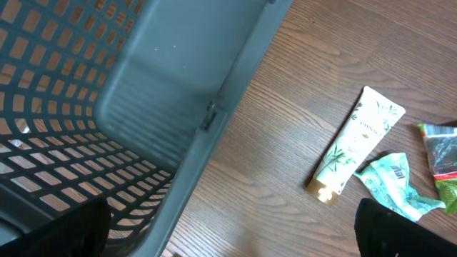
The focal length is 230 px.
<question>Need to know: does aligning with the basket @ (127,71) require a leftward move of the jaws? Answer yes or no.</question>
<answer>yes</answer>
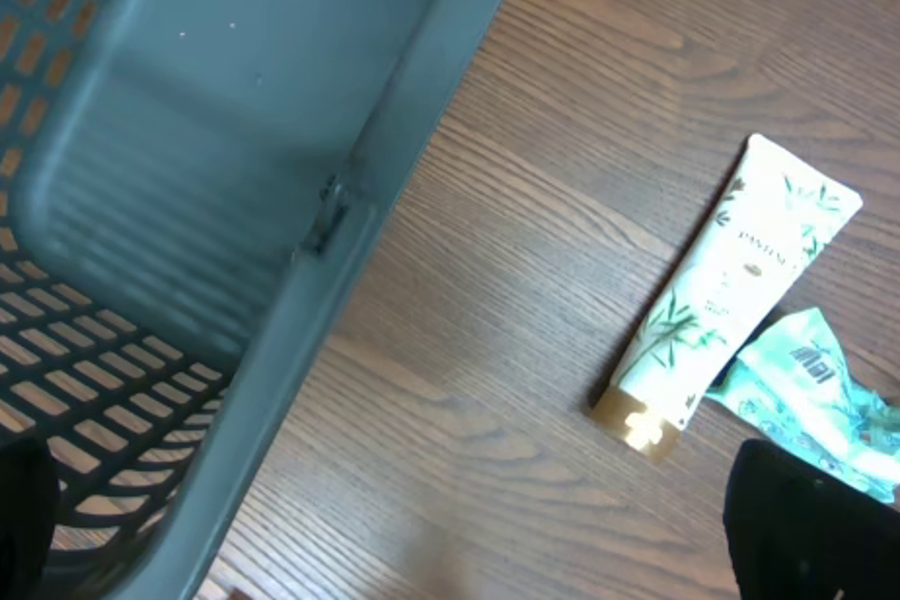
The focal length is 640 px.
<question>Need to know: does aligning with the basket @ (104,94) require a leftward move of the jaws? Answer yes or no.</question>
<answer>yes</answer>
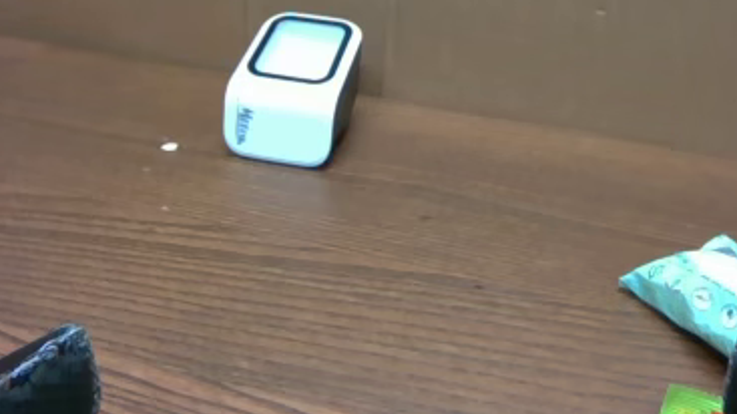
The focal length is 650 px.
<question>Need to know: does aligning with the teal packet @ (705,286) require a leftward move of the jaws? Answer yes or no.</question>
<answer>no</answer>
